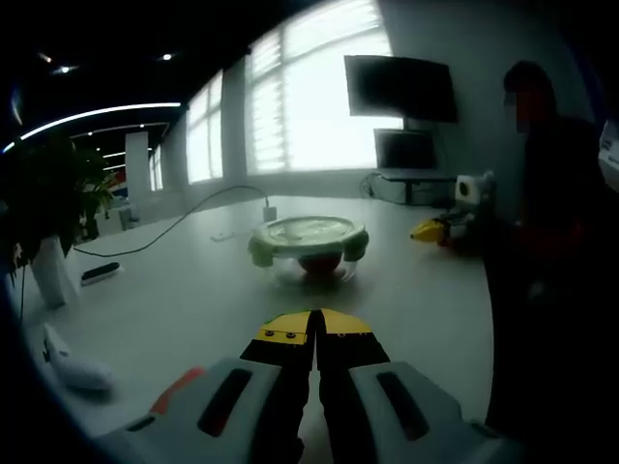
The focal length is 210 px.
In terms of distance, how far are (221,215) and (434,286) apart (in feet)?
2.910

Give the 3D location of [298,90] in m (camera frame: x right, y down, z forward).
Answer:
(-0.185, -1.358, 1.732)

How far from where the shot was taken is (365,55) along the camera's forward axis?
0.818 metres

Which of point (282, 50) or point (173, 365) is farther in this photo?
point (282, 50)

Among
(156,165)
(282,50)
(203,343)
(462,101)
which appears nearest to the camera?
(203,343)

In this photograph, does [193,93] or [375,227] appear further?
[193,93]

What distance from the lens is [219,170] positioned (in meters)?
2.833

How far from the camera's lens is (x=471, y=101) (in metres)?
0.817

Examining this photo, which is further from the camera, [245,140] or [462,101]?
[245,140]

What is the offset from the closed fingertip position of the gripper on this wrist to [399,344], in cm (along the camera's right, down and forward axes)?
(8.2, 6.4, 3.5)

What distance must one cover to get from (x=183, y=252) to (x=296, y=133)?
5.722 feet

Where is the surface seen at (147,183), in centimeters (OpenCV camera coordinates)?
(-422.3, -104.6, 371.1)

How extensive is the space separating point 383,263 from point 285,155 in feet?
6.190

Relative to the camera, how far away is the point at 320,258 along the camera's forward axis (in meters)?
0.270

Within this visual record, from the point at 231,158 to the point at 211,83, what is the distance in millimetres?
1872

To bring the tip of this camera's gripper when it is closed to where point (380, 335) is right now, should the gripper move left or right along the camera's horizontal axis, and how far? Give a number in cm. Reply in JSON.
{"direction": "right", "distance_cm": 6.6}

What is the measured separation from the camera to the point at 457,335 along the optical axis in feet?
0.488

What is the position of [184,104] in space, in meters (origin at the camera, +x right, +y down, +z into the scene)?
(-3.071, -2.786, 3.372)

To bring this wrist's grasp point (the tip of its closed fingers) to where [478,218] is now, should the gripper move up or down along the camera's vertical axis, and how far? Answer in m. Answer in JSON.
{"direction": "up", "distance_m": 0.061}

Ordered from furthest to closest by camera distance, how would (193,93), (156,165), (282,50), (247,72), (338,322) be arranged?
(156,165) > (193,93) > (247,72) > (282,50) > (338,322)

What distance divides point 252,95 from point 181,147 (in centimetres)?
289.6

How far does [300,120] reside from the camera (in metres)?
1.802

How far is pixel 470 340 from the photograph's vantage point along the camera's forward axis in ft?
0.446

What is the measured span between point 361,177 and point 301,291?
145.3cm

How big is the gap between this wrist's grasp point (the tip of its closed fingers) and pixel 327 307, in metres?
0.119

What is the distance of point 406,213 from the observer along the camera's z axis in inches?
28.14

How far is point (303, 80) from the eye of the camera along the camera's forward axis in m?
1.672
